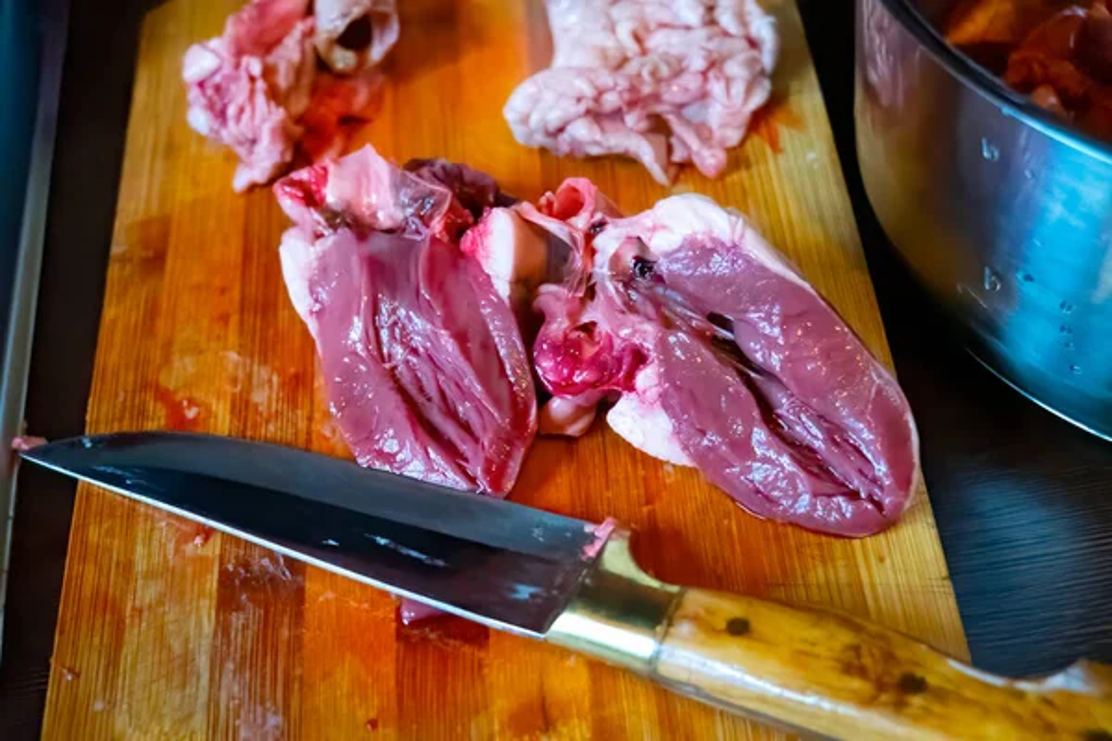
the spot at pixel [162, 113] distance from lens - 21.9 inches
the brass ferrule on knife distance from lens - 15.7 inches
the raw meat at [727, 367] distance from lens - 17.9 inches
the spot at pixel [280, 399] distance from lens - 18.9 inches
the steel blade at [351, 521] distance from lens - 17.0 inches
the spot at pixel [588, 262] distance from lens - 18.5 inches
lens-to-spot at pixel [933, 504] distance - 17.6 inches
